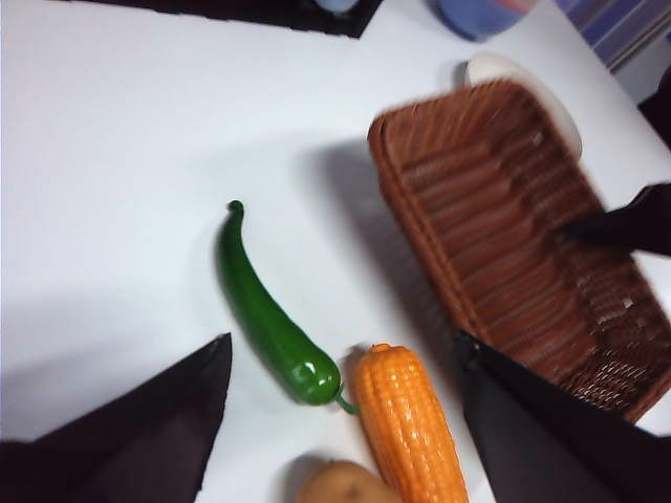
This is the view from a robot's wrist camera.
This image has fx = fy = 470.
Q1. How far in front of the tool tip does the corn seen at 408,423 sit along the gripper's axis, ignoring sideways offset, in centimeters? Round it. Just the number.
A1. 13

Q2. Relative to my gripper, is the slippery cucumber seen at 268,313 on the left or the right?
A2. left

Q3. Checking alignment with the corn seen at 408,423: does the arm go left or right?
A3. right

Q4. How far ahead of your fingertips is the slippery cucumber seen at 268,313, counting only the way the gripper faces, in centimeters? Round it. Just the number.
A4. 17

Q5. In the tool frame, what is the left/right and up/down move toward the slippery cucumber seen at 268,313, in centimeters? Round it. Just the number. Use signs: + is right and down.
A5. -5, 8

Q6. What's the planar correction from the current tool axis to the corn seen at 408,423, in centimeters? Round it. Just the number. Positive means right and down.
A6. 4, 13

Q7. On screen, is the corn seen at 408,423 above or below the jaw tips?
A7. below

